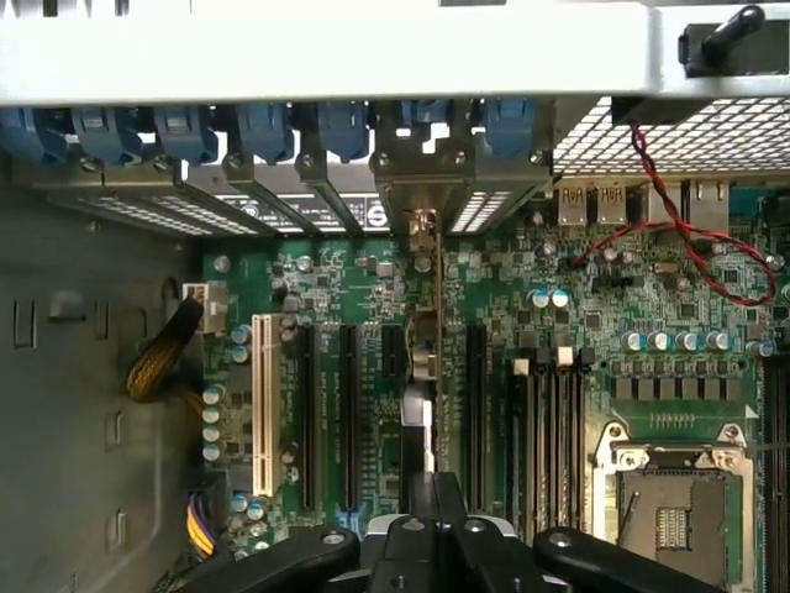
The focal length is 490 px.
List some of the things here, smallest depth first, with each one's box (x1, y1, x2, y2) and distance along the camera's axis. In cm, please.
- blue plastic latch: [483, 99, 536, 157], 11.6 cm
- blue plastic latch: [318, 101, 369, 163], 11.9 cm
- blue plastic latch: [235, 104, 294, 166], 11.9 cm
- blue plastic latch: [72, 107, 143, 166], 12.0 cm
- blue plastic latch: [154, 106, 218, 166], 12.0 cm
- blue plastic latch: [0, 107, 68, 164], 12.0 cm
- blue plastic latch: [401, 100, 449, 126], 12.4 cm
- yellow wire bundle: [186, 505, 214, 557], 20.8 cm
- black memory slot: [533, 369, 551, 534], 22.9 cm
- black memory slot: [504, 367, 526, 531], 23.1 cm
- black memory slot: [338, 325, 362, 510], 23.2 cm
- black memory slot: [568, 372, 585, 529], 23.3 cm
- black expansion slot: [381, 325, 407, 378], 23.4 cm
- black expansion slot: [464, 325, 488, 511], 23.4 cm
- black memory slot: [517, 376, 543, 545], 23.5 cm
- green circuit board: [204, 221, 786, 553], 23.5 cm
- black expansion slot: [297, 326, 322, 510], 23.6 cm

